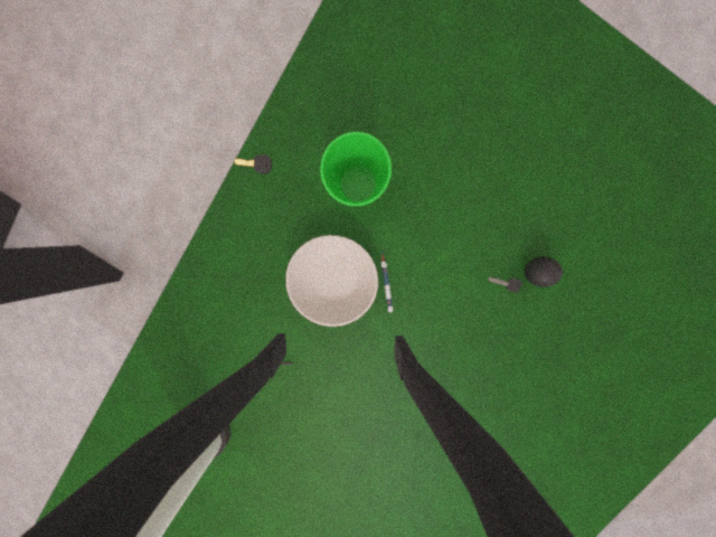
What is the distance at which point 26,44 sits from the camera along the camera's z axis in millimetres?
1095

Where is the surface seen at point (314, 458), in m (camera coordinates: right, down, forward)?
(-0.081, 0.358, 0.471)

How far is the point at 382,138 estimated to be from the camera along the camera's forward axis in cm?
38.7

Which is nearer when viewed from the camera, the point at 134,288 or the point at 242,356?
the point at 242,356

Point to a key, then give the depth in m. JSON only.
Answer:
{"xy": [257, 163], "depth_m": 0.395}

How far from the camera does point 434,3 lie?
0.359 meters

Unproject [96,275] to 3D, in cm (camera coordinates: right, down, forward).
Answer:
(-116.0, 3.2, 110.6)

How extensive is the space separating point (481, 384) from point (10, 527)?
2.823 metres

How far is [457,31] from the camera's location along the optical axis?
14.32 inches

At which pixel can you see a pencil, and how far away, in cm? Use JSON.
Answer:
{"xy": [386, 283], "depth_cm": 41.2}

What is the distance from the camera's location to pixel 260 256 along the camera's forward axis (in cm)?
42.0

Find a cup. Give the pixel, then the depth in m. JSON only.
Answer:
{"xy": [356, 169], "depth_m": 0.391}

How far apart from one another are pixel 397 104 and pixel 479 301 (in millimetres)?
339

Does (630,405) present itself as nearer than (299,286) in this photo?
No

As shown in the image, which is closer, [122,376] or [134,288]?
[122,376]

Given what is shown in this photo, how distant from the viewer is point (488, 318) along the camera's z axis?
42.2 centimetres

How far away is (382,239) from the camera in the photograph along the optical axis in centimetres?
40.9

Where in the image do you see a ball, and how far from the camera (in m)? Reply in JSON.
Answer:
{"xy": [543, 271], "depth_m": 0.365}

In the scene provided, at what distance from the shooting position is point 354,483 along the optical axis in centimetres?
47.6

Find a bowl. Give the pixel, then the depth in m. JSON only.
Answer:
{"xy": [331, 281], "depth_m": 0.418}

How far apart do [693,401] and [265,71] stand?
160.1cm

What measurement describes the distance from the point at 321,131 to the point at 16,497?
267.2 centimetres
